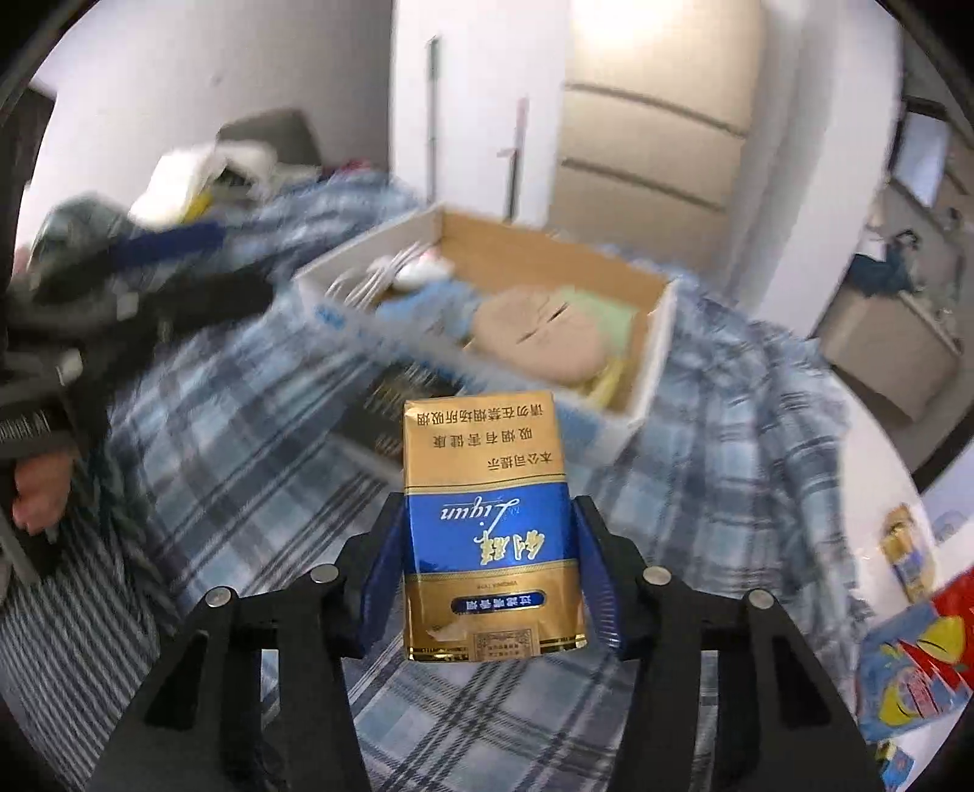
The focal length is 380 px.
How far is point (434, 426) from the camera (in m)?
0.121
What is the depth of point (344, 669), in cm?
11.8
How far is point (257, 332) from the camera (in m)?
0.251
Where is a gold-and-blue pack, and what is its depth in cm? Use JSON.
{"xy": [492, 554], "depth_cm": 10.1}
